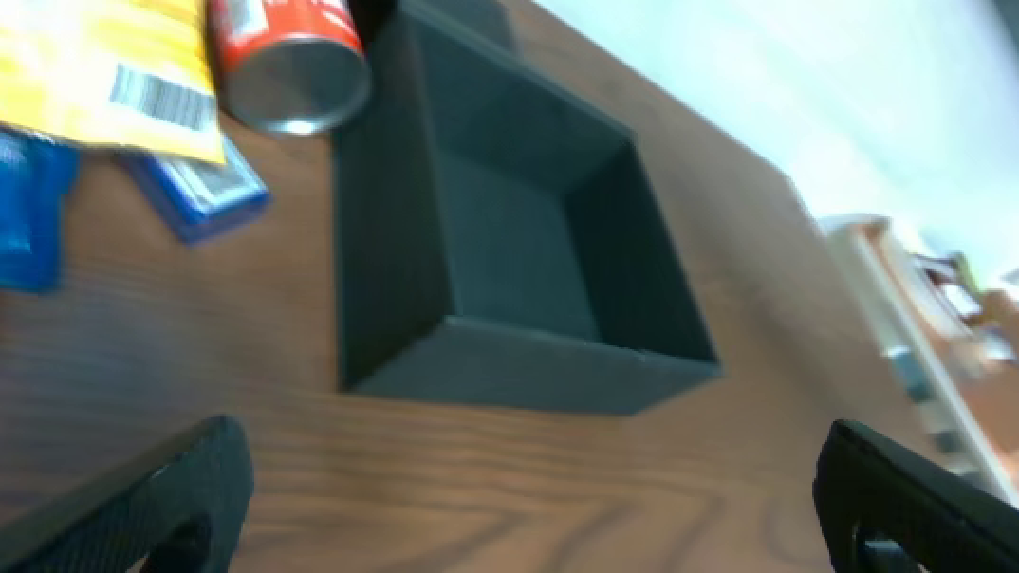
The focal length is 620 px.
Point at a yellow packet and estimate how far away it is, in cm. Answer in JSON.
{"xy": [61, 10], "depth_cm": 20.7}
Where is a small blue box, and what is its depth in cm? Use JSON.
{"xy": [209, 196], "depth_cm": 24.8}
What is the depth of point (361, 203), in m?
0.30
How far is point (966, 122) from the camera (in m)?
1.15
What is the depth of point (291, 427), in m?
0.25
